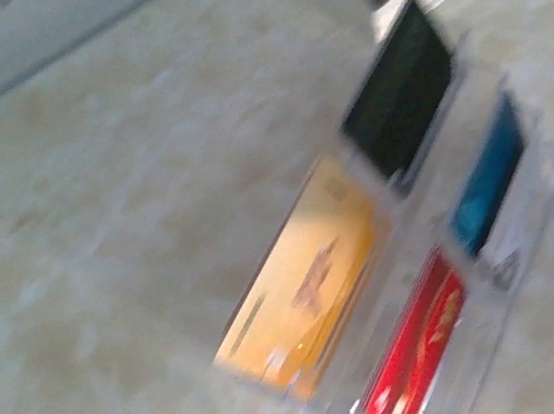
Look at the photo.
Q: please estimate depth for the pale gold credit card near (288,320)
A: 20.5 centimeters
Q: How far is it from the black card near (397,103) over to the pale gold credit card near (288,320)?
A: 11.4 centimeters
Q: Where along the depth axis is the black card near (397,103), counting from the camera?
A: 23.4 centimeters
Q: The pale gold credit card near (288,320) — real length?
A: 9.4 centimeters
